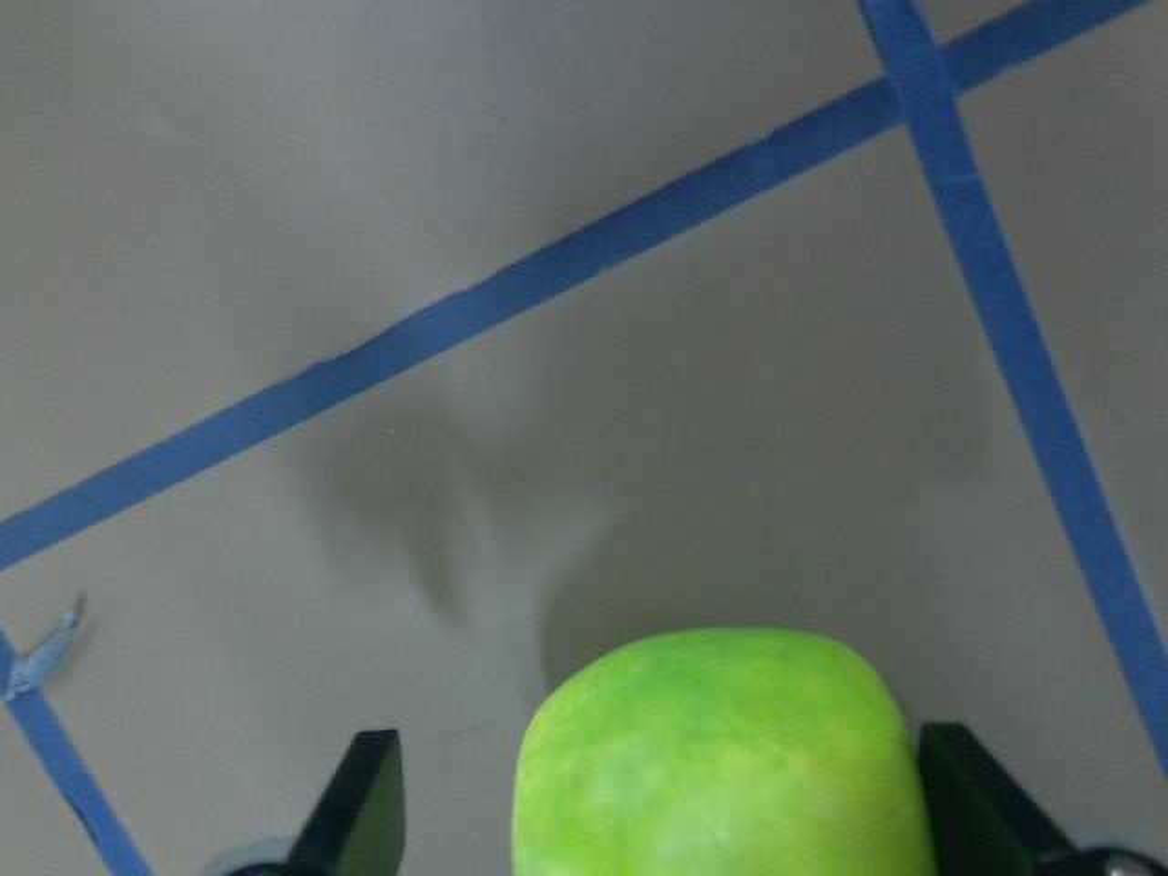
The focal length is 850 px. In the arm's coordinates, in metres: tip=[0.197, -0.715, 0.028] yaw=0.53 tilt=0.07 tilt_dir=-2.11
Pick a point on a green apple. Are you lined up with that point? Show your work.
Green apple: pixel (703, 752)
Where the gripper would land: (654, 744)
Gap right in the image ≈ 0.008 m
Gap up in the image ≈ 0.012 m
Image right, in the arm's axes = (cos(yaw), sin(yaw)) = (cos(0.53), sin(0.53)) = (0.863, 0.506)
Image up, in the arm's axes = (-sin(yaw), cos(yaw)) = (-0.506, 0.863)
Move = gap right × image right + gap up × image up = 0.008 × (0.863, 0.506) + 0.012 × (-0.506, 0.863) = (0.001, 0.014) m
New position = tip + move = (0.197, -0.715) + (0.001, 0.014) = (0.198, -0.701) m
Length of the move = √(0.001² + 0.014²) = 0.014 m
Lined up (within 0.02 m)? 0.014 < 0.02, so yes
